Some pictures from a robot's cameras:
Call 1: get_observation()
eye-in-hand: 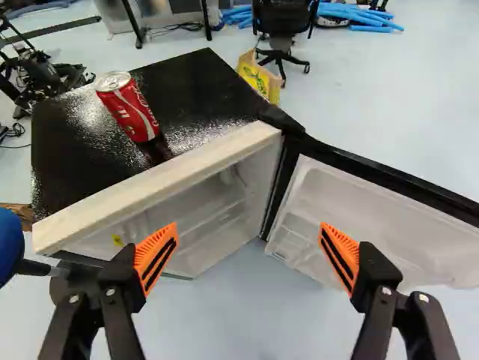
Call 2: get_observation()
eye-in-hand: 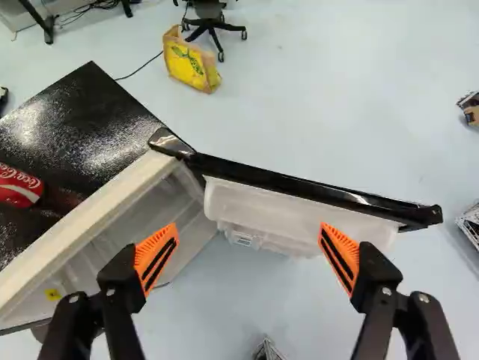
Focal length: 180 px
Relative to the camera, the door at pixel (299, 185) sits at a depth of 33 centimetres.
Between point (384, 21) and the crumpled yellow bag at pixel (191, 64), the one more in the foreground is the crumpled yellow bag at pixel (191, 64).
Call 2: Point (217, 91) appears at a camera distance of 149 centimetres.
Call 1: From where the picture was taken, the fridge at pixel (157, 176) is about 30 centimetres away.
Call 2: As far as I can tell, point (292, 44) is 172 centimetres from the camera.
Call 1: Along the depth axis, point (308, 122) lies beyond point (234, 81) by 109 centimetres.
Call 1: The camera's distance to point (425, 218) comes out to 32 centimetres.
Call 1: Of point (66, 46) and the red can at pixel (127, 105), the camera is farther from point (66, 46).
